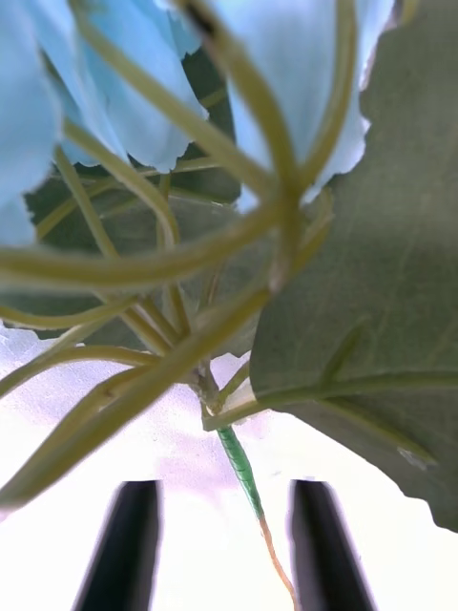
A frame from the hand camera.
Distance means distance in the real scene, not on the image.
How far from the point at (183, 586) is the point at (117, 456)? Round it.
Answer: 3 inches
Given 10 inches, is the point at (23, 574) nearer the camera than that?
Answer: Yes
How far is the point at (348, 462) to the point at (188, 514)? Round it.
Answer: 2 inches
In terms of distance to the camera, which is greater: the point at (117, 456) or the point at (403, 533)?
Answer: The point at (403, 533)
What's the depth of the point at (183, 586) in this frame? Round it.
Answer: 6 inches
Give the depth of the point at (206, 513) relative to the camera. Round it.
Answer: 5 inches
